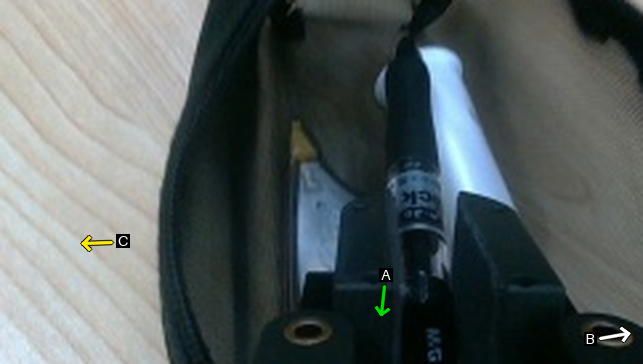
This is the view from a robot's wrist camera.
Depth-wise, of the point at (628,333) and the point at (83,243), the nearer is the point at (628,333).
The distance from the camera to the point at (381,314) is 0.076 m.
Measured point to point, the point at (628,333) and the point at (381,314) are 0.031 m apart.
